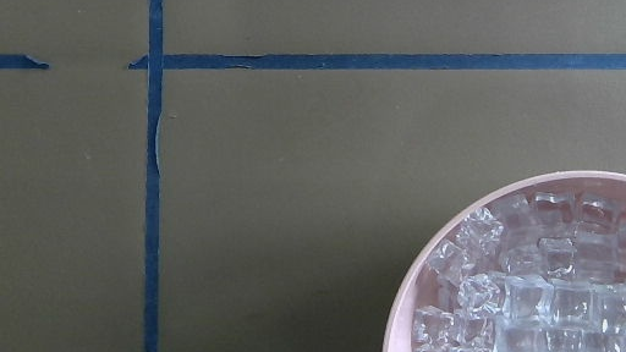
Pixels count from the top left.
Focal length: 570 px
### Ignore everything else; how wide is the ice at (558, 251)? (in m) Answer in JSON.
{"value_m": 0.018}

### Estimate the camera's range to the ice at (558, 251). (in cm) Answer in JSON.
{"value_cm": 32.5}

